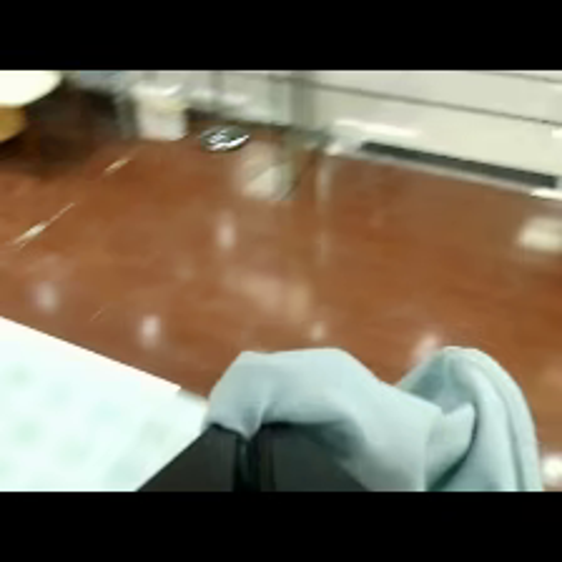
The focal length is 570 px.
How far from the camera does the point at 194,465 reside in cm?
14.4
